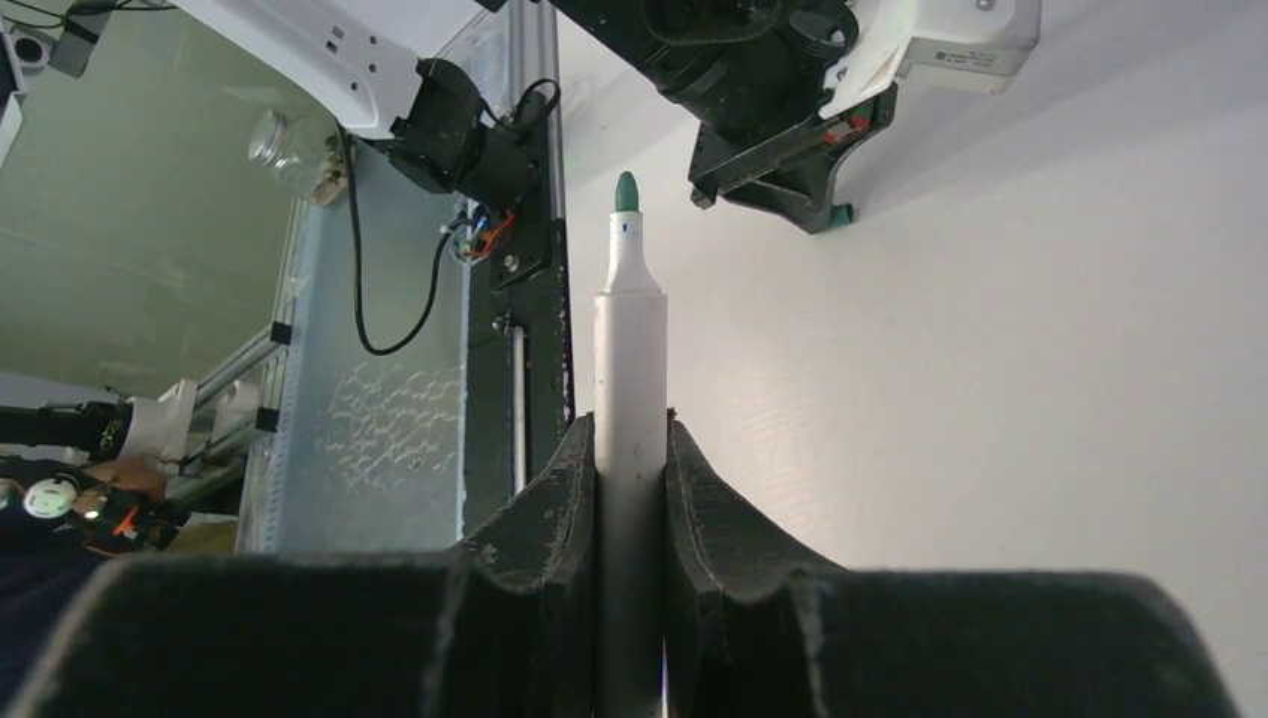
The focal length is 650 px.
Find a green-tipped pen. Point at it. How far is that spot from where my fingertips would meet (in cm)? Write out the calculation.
Where the fingertips would meet: at (632, 432), depth ≈ 14.9 cm
Green-tipped pen: at (630, 344), depth ≈ 10.4 cm
Forward = object depth − fingertip depth = 10.4 − 14.9 = -4.5 cm
Right of the fingertips ≈ 0.0 cm
Down from the fingertips ≈ -1.9 cm
Distance = √(forward² + right² + down²) = √((-4.5)² + 0.0² + (-1.9)²) = 4.9 cm
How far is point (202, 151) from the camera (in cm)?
145.1
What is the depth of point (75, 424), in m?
0.892
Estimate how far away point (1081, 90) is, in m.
0.310
